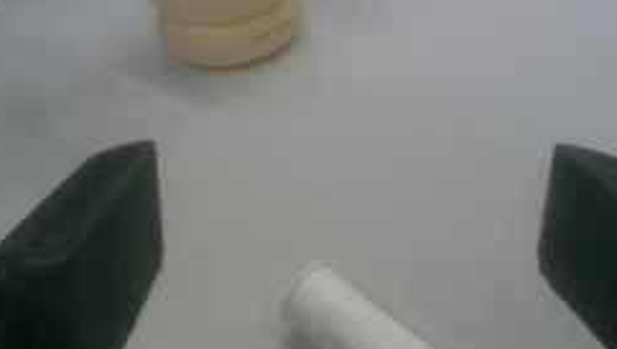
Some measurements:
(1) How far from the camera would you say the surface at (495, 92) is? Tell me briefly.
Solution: The surface at (495, 92) is at a depth of 12.4 in.
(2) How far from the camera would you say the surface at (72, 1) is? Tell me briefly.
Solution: The surface at (72, 1) is at a depth of 18.7 in.
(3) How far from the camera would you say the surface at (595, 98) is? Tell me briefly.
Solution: The surface at (595, 98) is at a depth of 12.0 in.
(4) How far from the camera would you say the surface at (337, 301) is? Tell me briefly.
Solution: The surface at (337, 301) is at a depth of 7.8 in.
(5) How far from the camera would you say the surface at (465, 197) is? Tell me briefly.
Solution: The surface at (465, 197) is at a depth of 10.1 in.
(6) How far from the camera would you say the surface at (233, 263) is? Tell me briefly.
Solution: The surface at (233, 263) is at a depth of 9.5 in.
